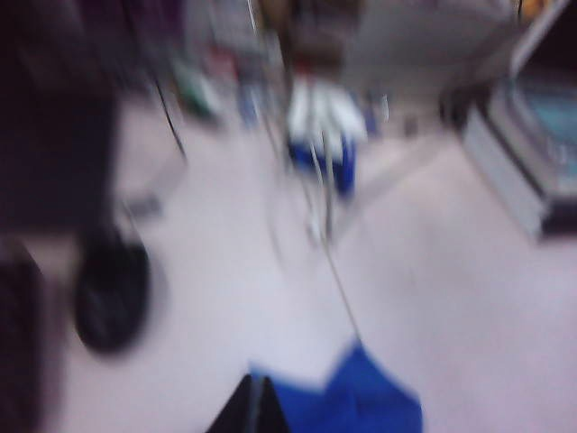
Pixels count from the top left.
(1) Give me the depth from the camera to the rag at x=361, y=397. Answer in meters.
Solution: The depth is 0.366 meters.
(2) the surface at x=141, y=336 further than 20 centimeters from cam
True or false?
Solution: True
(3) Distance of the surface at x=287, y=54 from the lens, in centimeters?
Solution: Depth: 64.8 centimeters.
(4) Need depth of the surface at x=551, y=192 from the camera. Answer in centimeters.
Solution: Maybe 57.5 centimeters.
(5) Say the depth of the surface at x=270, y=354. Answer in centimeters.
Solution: Approximately 37.7 centimeters.
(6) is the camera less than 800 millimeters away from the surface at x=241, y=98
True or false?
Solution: True
